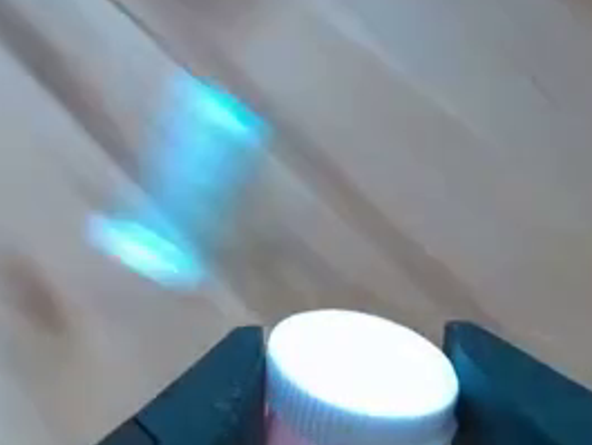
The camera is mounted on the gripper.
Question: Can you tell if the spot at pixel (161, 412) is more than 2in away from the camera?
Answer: Yes.

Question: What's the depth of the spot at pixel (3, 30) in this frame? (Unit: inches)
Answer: 11.4

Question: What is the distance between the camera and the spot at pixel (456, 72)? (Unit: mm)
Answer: 209

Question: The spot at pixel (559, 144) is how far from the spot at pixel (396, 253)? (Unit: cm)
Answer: 5.5

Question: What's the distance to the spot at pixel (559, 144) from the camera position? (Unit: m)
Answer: 0.196

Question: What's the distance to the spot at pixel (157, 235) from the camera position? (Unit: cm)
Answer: 25.4

